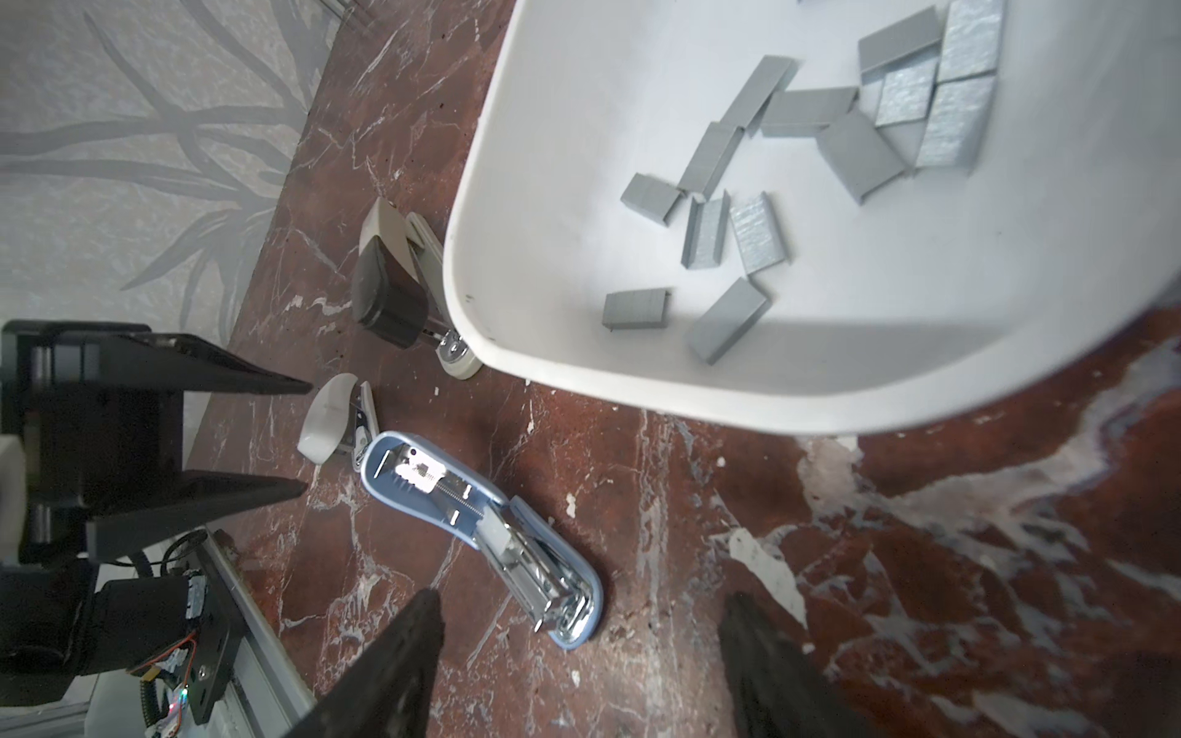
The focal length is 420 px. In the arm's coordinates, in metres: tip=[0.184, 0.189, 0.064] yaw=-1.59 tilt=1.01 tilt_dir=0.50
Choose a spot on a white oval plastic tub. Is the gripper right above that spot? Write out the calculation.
White oval plastic tub: at (638, 392)
Where the gripper would land: (677, 587)
Error right in the picture ≈ 0.026 m, after correcting for the viewing angle (in raw pixels, the point is left of the landing spot)
Error up in the picture ≈ 0.041 m
Picture right, in the arm's axes = (cos(yaw), sin(yaw)) = (cos(-1.59), sin(-1.59)) = (-0.019, -1.000)
Picture up, in the arm's axes = (-sin(yaw), cos(yaw)) = (1.000, -0.019)
Move = error right * picture right + error up * picture up = 0.026 * (-0.019, -1.000) + 0.041 * (1.000, -0.019) = (0.041, -0.027) m
Target = tip + move = (0.184, 0.189) + (0.041, -0.027) = (0.225, 0.162) m
Distance to move = sqrt(0.041^2 + (-0.027)^2) = 0.049 m
Lined up (within 0.02 m)? 0.049 >= 0.02, so no
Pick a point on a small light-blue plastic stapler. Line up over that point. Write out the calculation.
Small light-blue plastic stapler: at (486, 523)
Where the gripper would land: (677, 587)
Error right in the picture ≈ -0.074 m
Error up in the picture ≈ 0.020 m
Picture right, in the arm's axes = (cos(yaw), sin(yaw)) = (cos(-1.59), sin(-1.59)) = (-0.019, -1.000)
Picture up, in the arm's axes = (-sin(yaw), cos(yaw)) = (1.000, -0.019)
Move = error right * picture right + error up * picture up = -0.074 * (-0.019, -1.000) + 0.020 * (1.000, -0.019) = (0.021, 0.074) m
Target = tip + move = (0.184, 0.189) + (0.021, 0.074) = (0.205, 0.263) m
Distance to move = sqrt(0.021^2 + 0.074^2) = 0.077 m
Lined up before moving (within 0.02 m)? 0.077 >= 0.02, so no
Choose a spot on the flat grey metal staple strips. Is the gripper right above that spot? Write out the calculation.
Flat grey metal staple strips: at (857, 149)
Where the gripper would land: (677, 587)
Error right in the picture ≈ 0.076 m
Error up in the picture ≈ 0.118 m
Picture right, in the arm's axes = (cos(yaw), sin(yaw)) = (cos(-1.59), sin(-1.59)) = (-0.019, -1.000)
Picture up, in the arm's axes = (-sin(yaw), cos(yaw)) = (1.000, -0.019)
Move = error right * picture right + error up * picture up = 0.076 * (-0.019, -1.000) + 0.118 * (1.000, -0.019) = (0.117, -0.078) m
Target = tip + move = (0.184, 0.189) + (0.117, -0.078) = (0.301, 0.111) m
Distance to move = sqrt(0.117^2 + (-0.078)^2) = 0.141 m
Lined up (within 0.02 m)? 0.141 >= 0.02, so no
